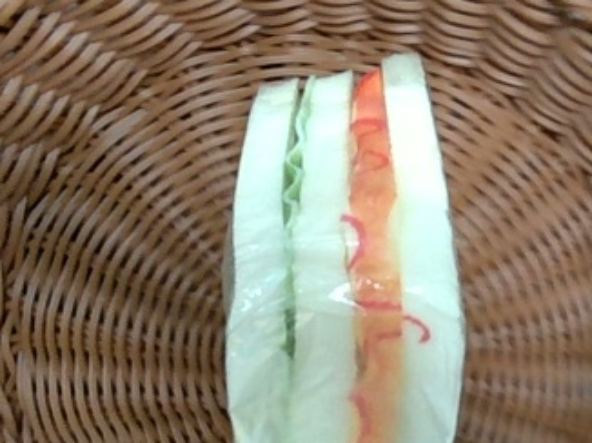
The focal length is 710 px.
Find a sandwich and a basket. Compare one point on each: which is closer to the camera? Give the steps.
Sandwich: pixel (347, 356), depth ≈ 14.1 cm
Basket: pixel (13, 284), depth ≈ 24.1 cm
Depths: 14.1 < 24.1
Closer to the camera: sandwich
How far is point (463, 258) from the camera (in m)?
0.24
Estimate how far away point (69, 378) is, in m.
0.24
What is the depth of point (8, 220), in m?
0.23
